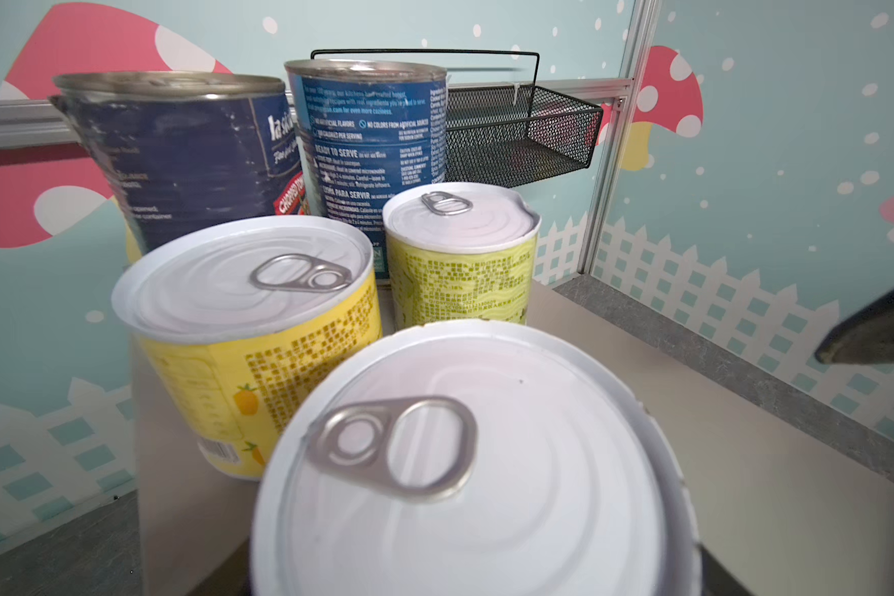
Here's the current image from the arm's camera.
am I lined up on the short yellow-label can at (249, 305) to within 4.4 cm
No.

The short yellow-label can at (249, 305): how far in front of the fingers, along the direction the hand points (cm)? Just the number.
2.8

Should the end effector go left or right so it's aligned with the silver pull-tab lid at (364, 467)?
left

Which way, up or down in its own camera frame, should the end effector shift to point directly at the silver pull-tab lid at (364, 467)?
up

